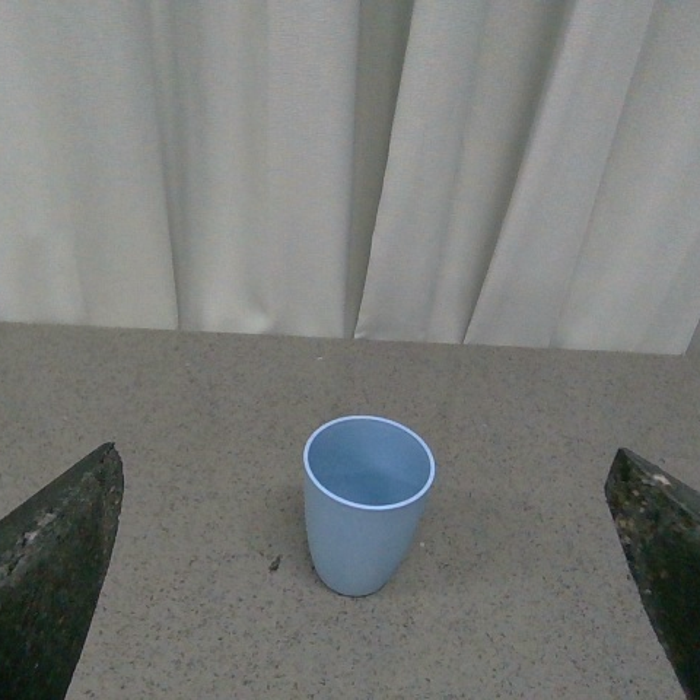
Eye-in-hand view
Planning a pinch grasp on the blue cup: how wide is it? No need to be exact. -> 70 mm.
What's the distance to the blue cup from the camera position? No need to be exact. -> 399 mm.
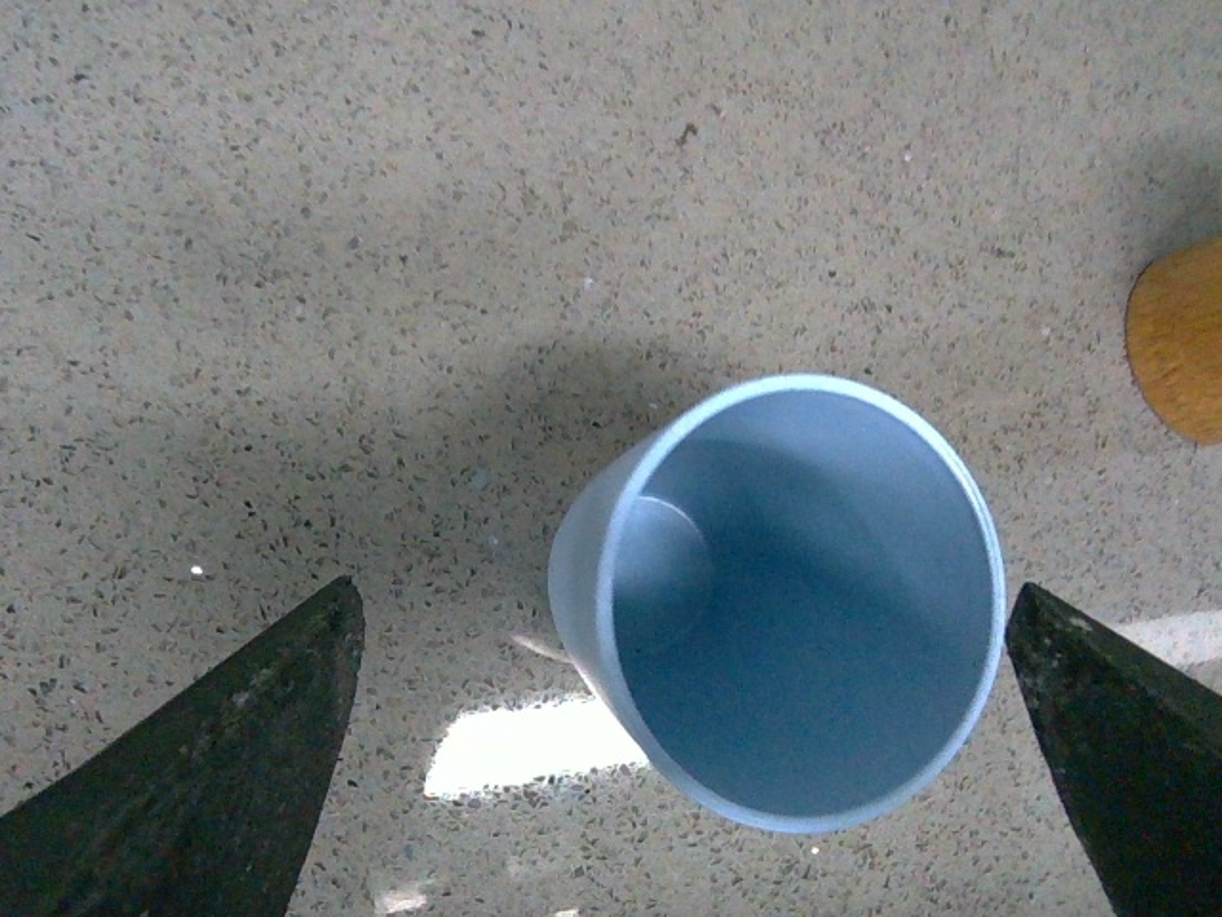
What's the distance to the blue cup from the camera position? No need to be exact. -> 199 mm.
